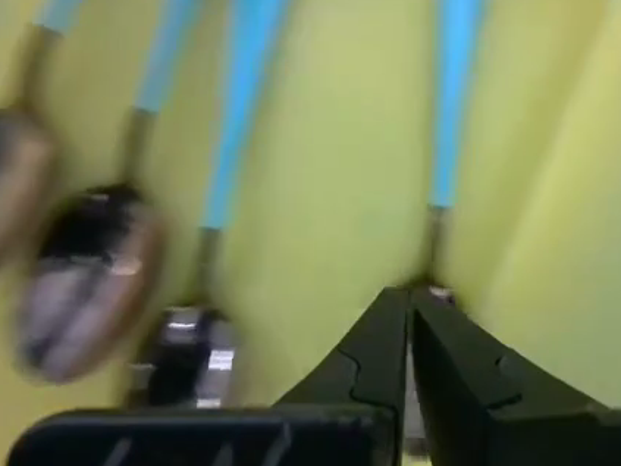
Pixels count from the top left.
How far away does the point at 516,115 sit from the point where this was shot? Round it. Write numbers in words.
fifteen centimetres
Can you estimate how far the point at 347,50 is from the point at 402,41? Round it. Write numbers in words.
two centimetres
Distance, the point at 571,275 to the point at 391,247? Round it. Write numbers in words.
seven centimetres
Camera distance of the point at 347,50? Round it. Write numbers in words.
fourteen centimetres
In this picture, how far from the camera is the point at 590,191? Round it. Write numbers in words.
fifteen centimetres
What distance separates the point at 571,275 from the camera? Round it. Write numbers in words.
sixteen centimetres
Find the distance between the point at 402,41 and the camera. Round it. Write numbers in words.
fourteen centimetres
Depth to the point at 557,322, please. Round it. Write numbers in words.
sixteen centimetres
